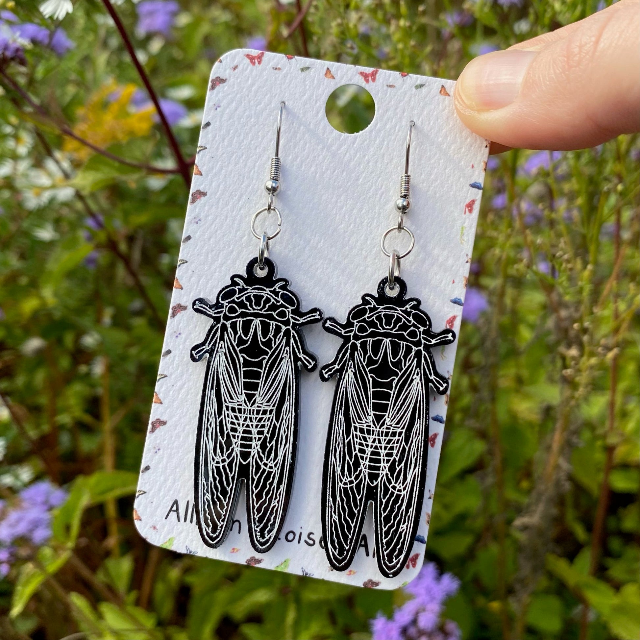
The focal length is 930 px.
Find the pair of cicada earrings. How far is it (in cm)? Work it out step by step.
Position in the image: (357, 409)
Opposite edges: (283, 102), (332, 566)
Size in the image = √((332 − 283)² + (566 − 102)²) = 467 px
Physical size ≈ 8.1 cm
Depth = focal length × physical size ÷ size in the image = 930 × 8.1 ÷ 467 = 16.1 cm
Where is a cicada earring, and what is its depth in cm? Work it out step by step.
Position in the image: (381, 412)
Opposite edges: (381, 572), (409, 124)
Size in the image = √((409 − 381)² + (572 − 124)²) = 449 px
Physical size ≈ 7.8 cm
Depth = focal length × physical size ÷ size in the image = 930 × 7.8 ÷ 449 = 16.2 cm
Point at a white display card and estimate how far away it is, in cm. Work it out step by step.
Position in the image: (314, 268)
Opposite edges: (233, 560), (360, 68)
Size in the image = √((360 − 233)² + (560 − 68)²) = 508 px
Physical size ≈ 9.0 cm
Depth = focal length × physical size ÷ size in the image = 930 × 9.0 ÷ 508 = 16.5 cm
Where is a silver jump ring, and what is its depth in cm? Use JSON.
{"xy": [393, 269], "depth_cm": 16.4}
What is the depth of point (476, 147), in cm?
16.5
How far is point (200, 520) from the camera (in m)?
0.162
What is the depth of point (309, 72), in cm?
16.5
